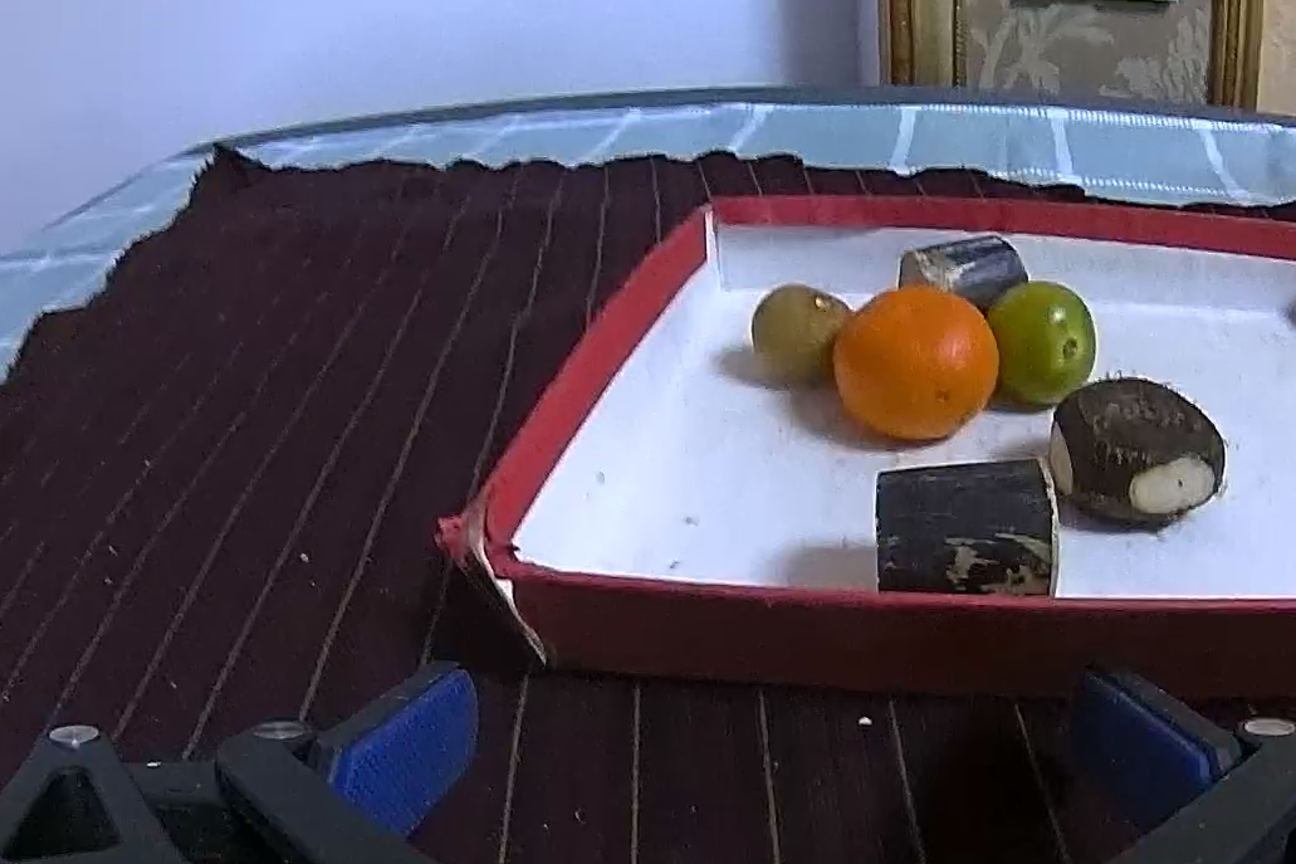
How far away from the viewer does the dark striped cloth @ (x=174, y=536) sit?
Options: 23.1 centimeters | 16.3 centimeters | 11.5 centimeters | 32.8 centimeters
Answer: 23.1 centimeters
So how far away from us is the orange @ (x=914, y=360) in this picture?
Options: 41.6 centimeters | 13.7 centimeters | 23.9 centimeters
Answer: 23.9 centimeters
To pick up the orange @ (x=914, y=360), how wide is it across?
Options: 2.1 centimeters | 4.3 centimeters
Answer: 4.3 centimeters
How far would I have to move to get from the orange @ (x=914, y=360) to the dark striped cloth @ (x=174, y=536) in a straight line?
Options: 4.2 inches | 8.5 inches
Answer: 8.5 inches
